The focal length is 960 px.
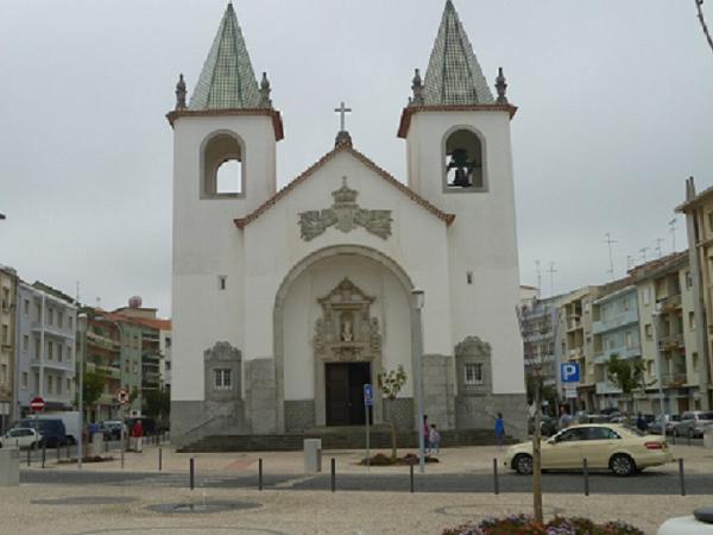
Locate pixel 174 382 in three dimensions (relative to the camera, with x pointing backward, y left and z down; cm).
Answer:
(-4007, 768, 483)

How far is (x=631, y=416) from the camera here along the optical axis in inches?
2602

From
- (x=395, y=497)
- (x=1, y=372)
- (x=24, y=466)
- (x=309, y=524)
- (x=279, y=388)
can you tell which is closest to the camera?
(x=309, y=524)

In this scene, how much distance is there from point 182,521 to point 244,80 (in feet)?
105

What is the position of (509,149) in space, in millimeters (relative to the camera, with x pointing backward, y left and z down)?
(-42593, -6719, -5212)

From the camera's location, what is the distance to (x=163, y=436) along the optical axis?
205 feet

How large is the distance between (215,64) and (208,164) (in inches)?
181

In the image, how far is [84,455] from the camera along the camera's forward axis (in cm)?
3644

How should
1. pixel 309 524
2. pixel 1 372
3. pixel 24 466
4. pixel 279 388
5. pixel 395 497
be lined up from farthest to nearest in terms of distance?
pixel 1 372 → pixel 279 388 → pixel 24 466 → pixel 395 497 → pixel 309 524

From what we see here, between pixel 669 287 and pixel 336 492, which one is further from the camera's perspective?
pixel 669 287

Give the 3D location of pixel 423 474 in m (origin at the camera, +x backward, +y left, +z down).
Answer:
(-24.54, -1.71, 5.29)

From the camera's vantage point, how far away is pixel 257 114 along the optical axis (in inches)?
1668

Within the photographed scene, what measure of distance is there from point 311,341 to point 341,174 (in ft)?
24.1

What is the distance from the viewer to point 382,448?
3705cm

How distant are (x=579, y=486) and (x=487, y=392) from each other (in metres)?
19.8

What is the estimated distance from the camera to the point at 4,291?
58.3m

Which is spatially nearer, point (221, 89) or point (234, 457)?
point (234, 457)

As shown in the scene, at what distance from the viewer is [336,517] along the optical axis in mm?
14923

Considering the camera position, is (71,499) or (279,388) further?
(279,388)

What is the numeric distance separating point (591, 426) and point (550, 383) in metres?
53.7

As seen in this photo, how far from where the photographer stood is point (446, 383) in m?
39.0

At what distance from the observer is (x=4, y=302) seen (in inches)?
2282

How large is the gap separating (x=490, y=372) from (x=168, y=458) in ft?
45.6
